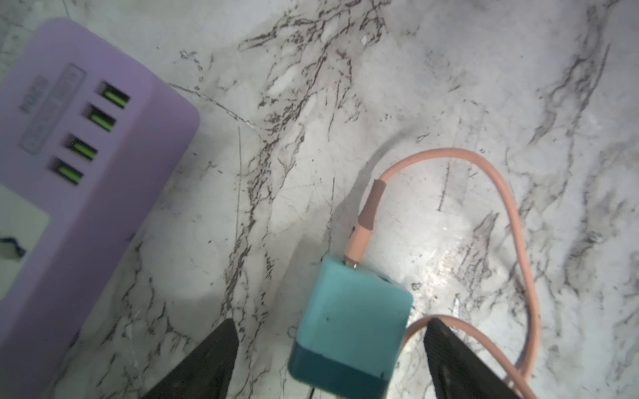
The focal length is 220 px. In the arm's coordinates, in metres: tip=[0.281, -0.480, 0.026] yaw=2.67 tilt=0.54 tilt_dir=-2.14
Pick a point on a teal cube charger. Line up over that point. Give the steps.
Teal cube charger: at (349, 328)
Where the gripper would land: (327, 329)
Error right in the picture ≈ 0.008 m
Error up in the picture ≈ 0.005 m
Picture right, in the arm's axes = (cos(yaw), sin(yaw)) = (cos(2.67), sin(2.67)) = (-0.891, 0.454)
Picture up, in the arm's axes = (-sin(yaw), cos(yaw)) = (-0.454, -0.891)
Move = error right · picture right + error up · picture up = 0.008 · (-0.891, 0.454) + 0.005 · (-0.454, -0.891) = (-0.009, -0.001) m
Goal = tip + move = (0.281, -0.480) + (-0.009, -0.001) = (0.272, -0.481) m
Distance to move = √((-0.009)² + (-0.001)²) = 0.009 m
Lined up to begin with (within 0.02 m)? 0.009 < 0.02, so yes
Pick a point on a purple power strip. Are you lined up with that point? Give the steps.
Purple power strip: at (86, 173)
Where the gripper would land: (327, 329)
Error right in the picture ≈ -0.085 m
Error up in the picture ≈ 0.060 m
Picture right, in the arm's axes = (cos(yaw), sin(yaw)) = (cos(2.67), sin(2.67)) = (-0.891, 0.454)
Picture up, in the arm's axes = (-sin(yaw), cos(yaw)) = (-0.454, -0.891)
Move = error right · picture right + error up · picture up = -0.085 · (-0.891, 0.454) + 0.060 · (-0.454, -0.891) = (0.048, -0.092) m
Goal = tip + move = (0.281, -0.480) + (0.048, -0.092) = (0.329, -0.572) m
Distance to move = √(0.048² + (-0.092)²) = 0.104 m
Lined up (within 0.02 m)? 0.104 ≥ 0.02, so no
